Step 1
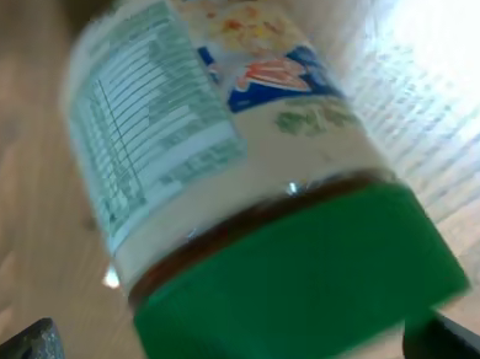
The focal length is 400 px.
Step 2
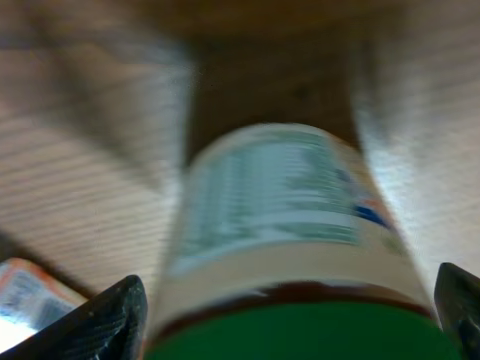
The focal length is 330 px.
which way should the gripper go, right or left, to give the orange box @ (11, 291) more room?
right
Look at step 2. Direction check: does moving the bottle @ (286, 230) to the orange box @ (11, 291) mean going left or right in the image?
left
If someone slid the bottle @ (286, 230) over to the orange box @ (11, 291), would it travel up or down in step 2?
down
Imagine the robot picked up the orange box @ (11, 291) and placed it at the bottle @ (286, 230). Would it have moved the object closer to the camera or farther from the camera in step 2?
closer
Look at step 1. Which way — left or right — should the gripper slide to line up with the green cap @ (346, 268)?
right
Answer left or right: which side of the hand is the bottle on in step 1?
right
